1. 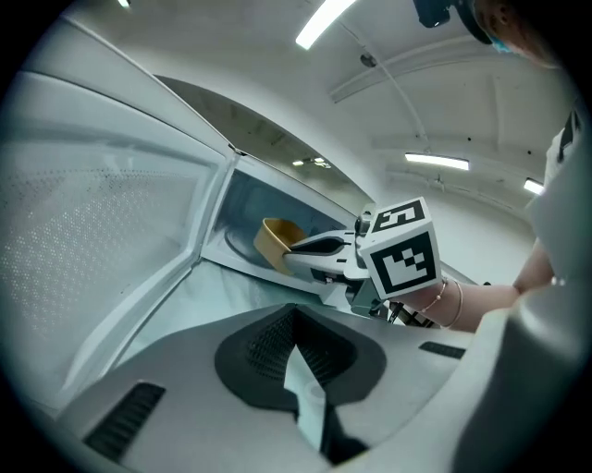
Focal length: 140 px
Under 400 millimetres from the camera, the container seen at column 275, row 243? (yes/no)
yes
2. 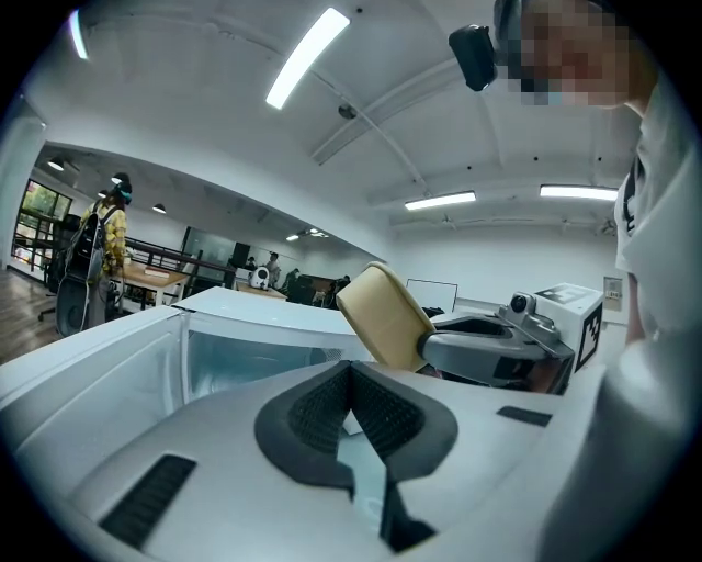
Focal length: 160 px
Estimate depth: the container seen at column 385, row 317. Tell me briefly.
Around 116 millimetres.
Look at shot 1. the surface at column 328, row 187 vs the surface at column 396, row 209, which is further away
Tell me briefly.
The surface at column 328, row 187 is further.
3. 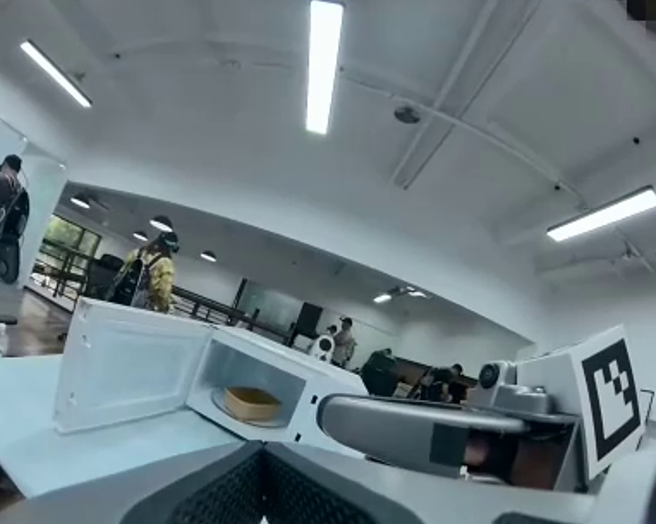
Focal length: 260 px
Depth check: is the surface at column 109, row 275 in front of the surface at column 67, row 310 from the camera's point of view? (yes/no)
yes
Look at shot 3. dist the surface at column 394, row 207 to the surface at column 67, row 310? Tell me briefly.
About 5448 millimetres, straight-line.
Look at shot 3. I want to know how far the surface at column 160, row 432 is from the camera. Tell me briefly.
The depth is 403 millimetres.
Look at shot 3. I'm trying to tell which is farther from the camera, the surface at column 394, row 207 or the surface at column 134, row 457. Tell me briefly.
That would be the surface at column 394, row 207.
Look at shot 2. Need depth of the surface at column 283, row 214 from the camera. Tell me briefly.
The depth is 2741 millimetres.
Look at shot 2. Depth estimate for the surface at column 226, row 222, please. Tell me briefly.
Approximately 3331 millimetres.
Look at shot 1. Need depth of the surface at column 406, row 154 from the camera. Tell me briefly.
Estimated at 2023 millimetres.
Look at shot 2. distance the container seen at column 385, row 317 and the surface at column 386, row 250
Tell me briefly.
~4500 millimetres
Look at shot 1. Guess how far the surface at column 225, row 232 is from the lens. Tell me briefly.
Its depth is about 373 millimetres.
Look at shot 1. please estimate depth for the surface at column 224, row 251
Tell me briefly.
Looks like 302 millimetres.
